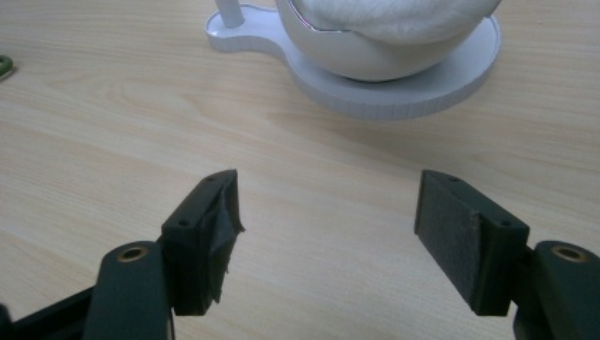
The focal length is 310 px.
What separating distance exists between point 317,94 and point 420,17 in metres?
0.108

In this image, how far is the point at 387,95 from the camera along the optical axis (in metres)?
0.213

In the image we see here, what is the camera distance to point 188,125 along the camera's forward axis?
24.6cm

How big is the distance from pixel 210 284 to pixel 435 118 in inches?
7.51

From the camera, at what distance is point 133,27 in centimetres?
34.5

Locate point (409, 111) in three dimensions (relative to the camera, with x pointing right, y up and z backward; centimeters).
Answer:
(7.6, 4.0, -21.2)

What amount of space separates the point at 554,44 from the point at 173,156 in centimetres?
30.3

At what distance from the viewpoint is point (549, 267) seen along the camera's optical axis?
6.0cm

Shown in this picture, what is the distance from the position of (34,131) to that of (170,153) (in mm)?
145

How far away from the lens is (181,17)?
343 millimetres

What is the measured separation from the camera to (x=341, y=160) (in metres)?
0.205

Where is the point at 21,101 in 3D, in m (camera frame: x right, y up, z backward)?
(-0.272, 0.067, -0.299)

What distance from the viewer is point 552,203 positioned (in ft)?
0.552

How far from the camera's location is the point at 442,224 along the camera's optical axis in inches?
3.45

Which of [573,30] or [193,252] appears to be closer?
[193,252]

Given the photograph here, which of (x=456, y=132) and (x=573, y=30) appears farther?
(x=573, y=30)

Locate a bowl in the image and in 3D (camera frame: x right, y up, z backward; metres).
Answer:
[375,57], at (0.043, 0.064, -0.174)
